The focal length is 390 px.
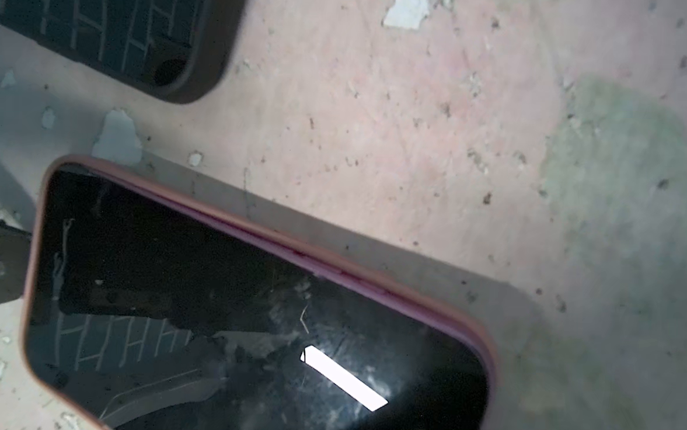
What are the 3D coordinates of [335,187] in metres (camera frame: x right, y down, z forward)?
(-0.001, -0.006, 0.109)

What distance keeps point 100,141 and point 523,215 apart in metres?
0.134

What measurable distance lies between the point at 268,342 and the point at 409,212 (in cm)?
4.9

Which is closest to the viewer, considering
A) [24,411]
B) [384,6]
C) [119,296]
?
[384,6]

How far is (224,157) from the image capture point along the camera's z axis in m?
0.123

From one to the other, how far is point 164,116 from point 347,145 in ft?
0.203

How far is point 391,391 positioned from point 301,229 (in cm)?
4.8

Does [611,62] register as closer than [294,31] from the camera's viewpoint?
Yes

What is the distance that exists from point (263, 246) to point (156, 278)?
0.037 metres

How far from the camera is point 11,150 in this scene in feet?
0.521

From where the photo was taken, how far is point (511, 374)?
0.298 feet

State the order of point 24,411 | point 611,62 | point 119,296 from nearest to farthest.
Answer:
point 611,62 → point 119,296 → point 24,411

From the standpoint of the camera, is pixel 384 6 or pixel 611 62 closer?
pixel 611 62

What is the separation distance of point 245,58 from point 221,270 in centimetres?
5.7

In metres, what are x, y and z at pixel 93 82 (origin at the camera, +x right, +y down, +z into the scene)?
(-0.080, -0.039, 0.143)

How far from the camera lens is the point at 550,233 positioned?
0.088m

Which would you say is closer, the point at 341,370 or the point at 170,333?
the point at 341,370

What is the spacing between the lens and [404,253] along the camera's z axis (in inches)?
4.00

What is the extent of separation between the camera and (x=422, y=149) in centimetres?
10.0

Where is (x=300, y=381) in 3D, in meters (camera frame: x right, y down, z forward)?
(-0.010, 0.040, 0.100)

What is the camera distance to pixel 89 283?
0.130 m

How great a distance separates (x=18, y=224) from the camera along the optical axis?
15.8 cm

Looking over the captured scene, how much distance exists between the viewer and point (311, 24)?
4.41 inches
